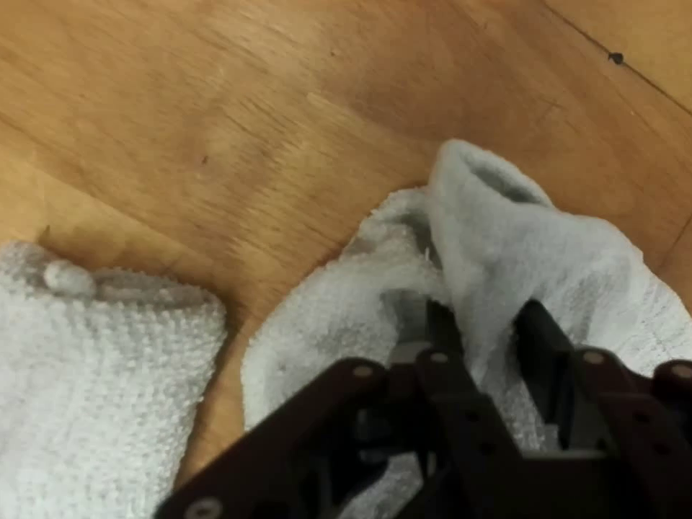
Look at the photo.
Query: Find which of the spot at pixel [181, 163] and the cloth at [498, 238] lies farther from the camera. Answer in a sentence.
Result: Checking the spot at pixel [181, 163] against the cloth at [498, 238], the farther from the camera turns out to be the spot at pixel [181, 163].
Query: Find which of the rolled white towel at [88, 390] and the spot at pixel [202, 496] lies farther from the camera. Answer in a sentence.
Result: Checking the rolled white towel at [88, 390] against the spot at pixel [202, 496], the farther from the camera turns out to be the rolled white towel at [88, 390].
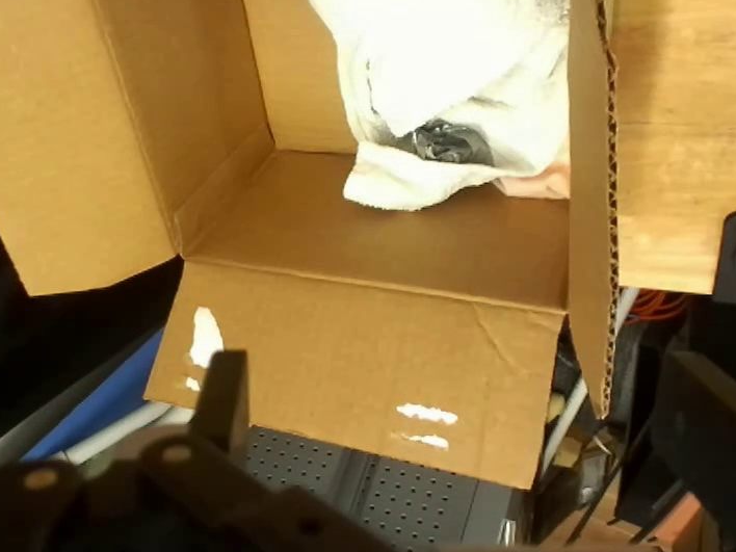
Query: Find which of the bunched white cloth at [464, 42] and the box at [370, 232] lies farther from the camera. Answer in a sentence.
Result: Checking the bunched white cloth at [464, 42] against the box at [370, 232], the farther from the camera turns out to be the box.
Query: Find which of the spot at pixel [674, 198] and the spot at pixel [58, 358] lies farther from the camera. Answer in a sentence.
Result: Checking the spot at pixel [674, 198] against the spot at pixel [58, 358], the farther from the camera turns out to be the spot at pixel [58, 358].
